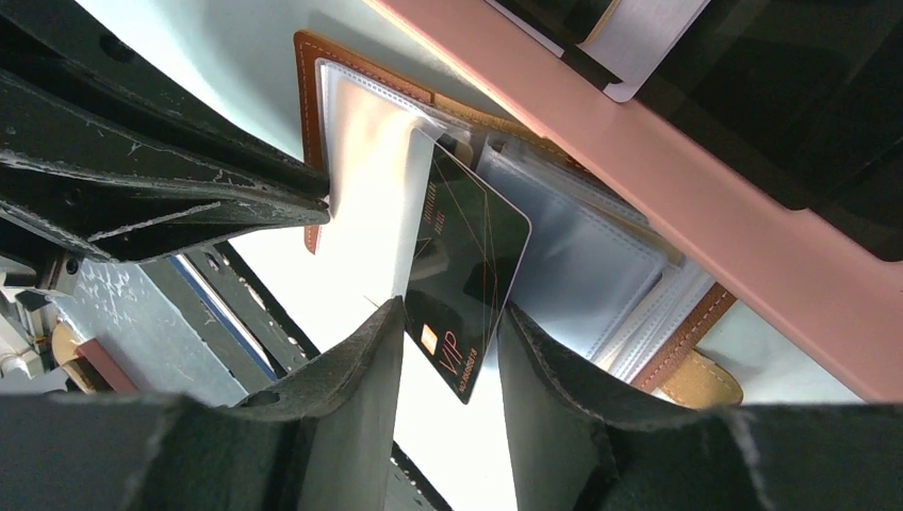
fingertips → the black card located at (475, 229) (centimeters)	3
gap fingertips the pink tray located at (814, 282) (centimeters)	9
